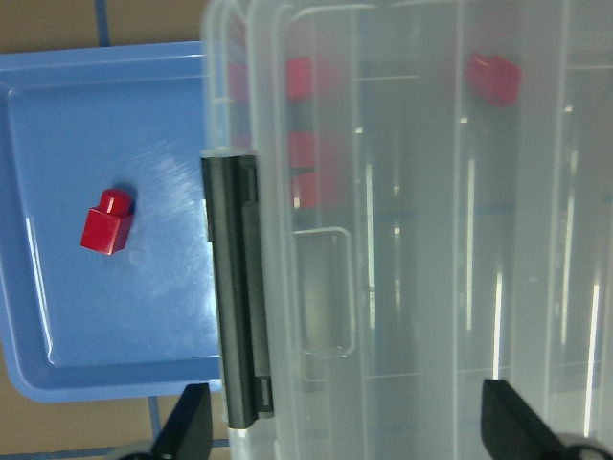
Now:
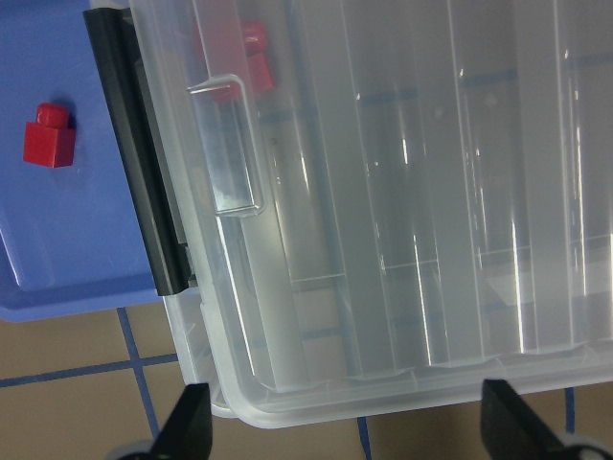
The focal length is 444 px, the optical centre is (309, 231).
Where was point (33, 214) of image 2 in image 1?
[76, 291]
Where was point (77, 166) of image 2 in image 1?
[129, 249]
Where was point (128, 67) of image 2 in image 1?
[239, 211]
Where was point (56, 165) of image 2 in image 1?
[113, 251]
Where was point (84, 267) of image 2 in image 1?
[121, 350]
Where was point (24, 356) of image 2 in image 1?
[42, 433]
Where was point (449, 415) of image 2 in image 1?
out of view
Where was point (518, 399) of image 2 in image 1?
on the gripper
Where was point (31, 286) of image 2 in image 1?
[62, 363]
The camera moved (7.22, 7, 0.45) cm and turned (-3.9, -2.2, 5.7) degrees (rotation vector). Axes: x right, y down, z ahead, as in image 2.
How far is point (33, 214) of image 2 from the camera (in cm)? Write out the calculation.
In image 1: (76, 291)
Lens distortion: small
Corrected for the turn = (76, 291) rotated by (3.9, 2.2, -5.7) degrees = (105, 281)
Disparity in x = 105 − 33 = 72 px
Pixels from centre = 105 − 309 = -204 px
Depth = (focal length × move right − pixels from centre × move ahead) ÷ disparity = (444 × 7.22 − (-204) × 0.45) ÷ 72 = (3205.68 − (-91.8)) ÷ 72 = 3297.48 ÷ 72 = 45.8 cm
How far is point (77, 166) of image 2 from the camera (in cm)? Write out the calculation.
In image 1: (129, 249)
Lens distortion: small
Corrected for the turn = (129, 249) rotated by (3.9, 2.2, -5.7) degrees = (150, 235)
Disparity in x = 150 − 77 = 73 px
Pixels from centre = 150 − 309 = -159 px
Depth = (focal length × move right − pixels from centre × move ahead) ÷ disparity = (444 × 7.22 − (-159) × 0.45) ÷ 73 = (3205.68 − (-71.55)) ÷ 73 = 3277.23 ÷ 73 = 44.9 cm
